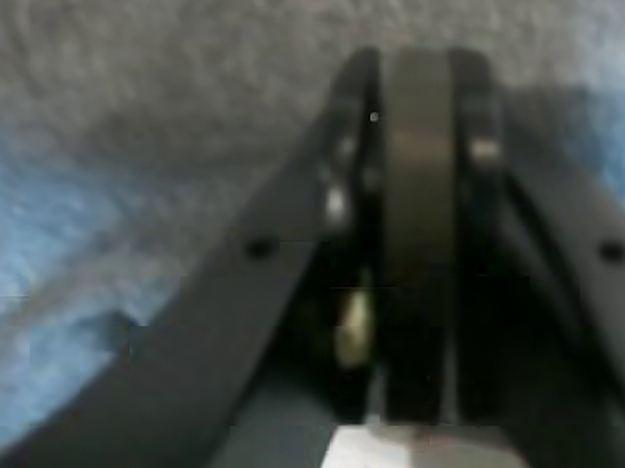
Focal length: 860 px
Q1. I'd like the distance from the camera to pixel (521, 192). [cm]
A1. The estimated depth of pixel (521, 192) from the camera is 9.2 cm.

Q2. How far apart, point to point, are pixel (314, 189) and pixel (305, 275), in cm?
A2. In the real scene, pixel (314, 189) and pixel (305, 275) are separated by 1.3 cm, point to point.

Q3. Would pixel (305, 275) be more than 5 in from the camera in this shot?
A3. No

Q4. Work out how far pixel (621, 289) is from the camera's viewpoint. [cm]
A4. Seen from the camera, pixel (621, 289) lies at a depth of 7.6 cm.

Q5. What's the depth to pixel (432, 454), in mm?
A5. Measured from the camera, pixel (432, 454) is 228 mm away.

